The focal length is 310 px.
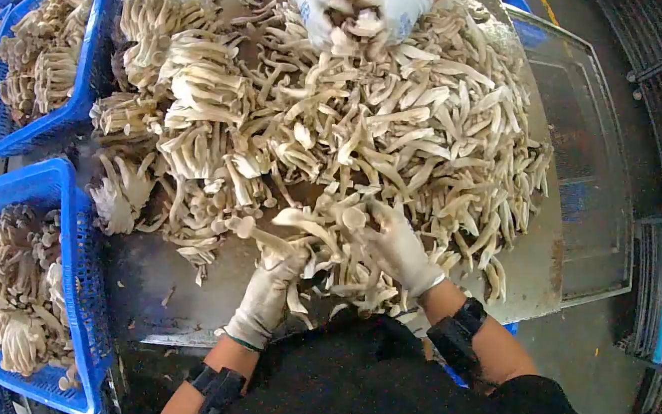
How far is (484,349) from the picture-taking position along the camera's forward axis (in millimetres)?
319

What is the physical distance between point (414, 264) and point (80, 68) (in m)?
0.655

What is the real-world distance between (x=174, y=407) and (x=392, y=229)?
0.354m

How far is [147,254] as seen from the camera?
51.0 centimetres

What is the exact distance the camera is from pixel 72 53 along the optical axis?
0.414 metres

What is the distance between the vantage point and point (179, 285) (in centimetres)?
51.8

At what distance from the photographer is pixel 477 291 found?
56.5 centimetres

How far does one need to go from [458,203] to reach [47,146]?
80.3 centimetres

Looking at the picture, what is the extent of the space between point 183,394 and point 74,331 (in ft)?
0.758

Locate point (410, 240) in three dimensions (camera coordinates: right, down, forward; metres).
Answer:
(0.097, 0.039, 0.363)

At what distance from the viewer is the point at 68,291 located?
1.114 ft

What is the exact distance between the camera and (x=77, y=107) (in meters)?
0.417

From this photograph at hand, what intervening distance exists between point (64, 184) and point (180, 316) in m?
0.334

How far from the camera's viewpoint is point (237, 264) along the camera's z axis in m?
0.537

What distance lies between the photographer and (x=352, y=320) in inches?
21.22

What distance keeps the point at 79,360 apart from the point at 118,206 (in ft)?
0.936

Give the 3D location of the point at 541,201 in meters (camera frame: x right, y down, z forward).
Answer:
(0.499, -0.024, 0.603)

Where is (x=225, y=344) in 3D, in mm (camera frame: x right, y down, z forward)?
(-131, 176, 349)
